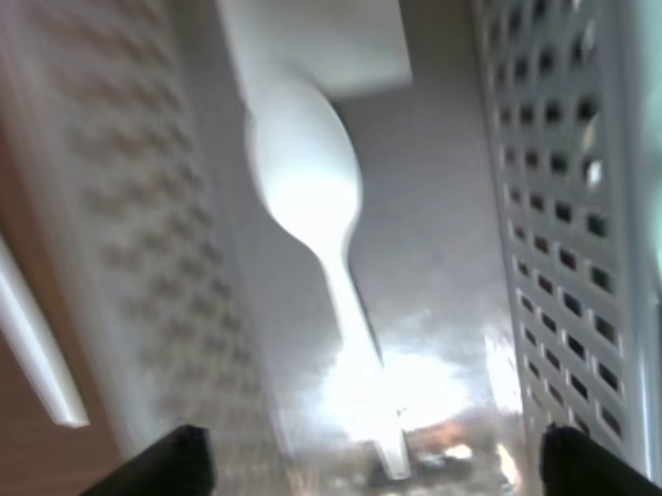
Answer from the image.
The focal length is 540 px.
Does the surface at (158, 393) appear deeper in the image than the surface at (416, 455)? True or false? false
Does the surface at (529, 250) appear deeper in the image than the surface at (9, 342)? True or false? false
The surface at (25, 183): more than 30 cm from the lens or not? True or false? false
Determine whether the surface at (542, 388) is located at a distance greater than 30 cm from the camera. True or false? false
How far does the camera sit from the surface at (401, 161)? about 20.0 cm
